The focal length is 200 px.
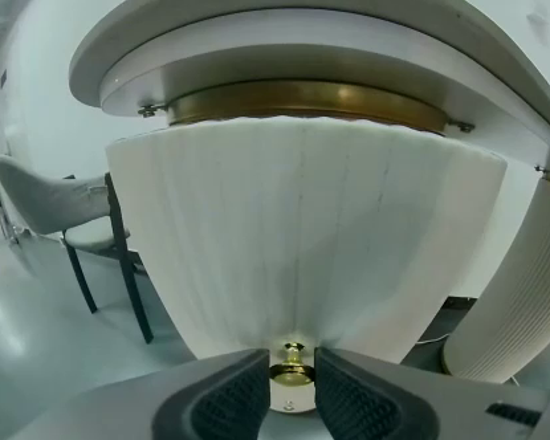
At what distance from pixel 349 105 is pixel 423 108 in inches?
2.70

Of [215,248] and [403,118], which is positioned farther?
[403,118]

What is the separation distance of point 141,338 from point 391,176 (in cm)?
100.6

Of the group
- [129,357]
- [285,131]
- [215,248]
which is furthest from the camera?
[129,357]

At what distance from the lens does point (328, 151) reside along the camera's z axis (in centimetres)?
6.5

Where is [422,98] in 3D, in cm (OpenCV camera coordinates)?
(10.9, -9.8, 12.2)

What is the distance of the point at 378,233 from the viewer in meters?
0.075

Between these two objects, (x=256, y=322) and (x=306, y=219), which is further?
(x=256, y=322)

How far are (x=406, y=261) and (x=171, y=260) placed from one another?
0.382 ft

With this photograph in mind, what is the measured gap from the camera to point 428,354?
0.545m

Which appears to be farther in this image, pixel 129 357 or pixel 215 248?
pixel 129 357

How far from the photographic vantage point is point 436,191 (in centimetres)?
6.3

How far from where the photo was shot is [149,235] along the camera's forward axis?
100 millimetres

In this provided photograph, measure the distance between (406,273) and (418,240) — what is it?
0.018 meters

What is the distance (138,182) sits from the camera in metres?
0.087

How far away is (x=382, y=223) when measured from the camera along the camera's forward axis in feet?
0.240

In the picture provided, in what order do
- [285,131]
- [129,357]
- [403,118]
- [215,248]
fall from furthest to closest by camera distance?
[129,357] > [403,118] > [215,248] > [285,131]

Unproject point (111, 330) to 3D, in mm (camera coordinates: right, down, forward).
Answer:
(-759, 475, 694)

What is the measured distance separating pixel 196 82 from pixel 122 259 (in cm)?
65.1

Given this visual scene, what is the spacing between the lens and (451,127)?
0.568ft

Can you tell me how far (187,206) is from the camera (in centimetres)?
8.4

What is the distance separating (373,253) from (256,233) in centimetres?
5.0

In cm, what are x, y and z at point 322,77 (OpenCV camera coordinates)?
(2.9, -9.3, 11.6)
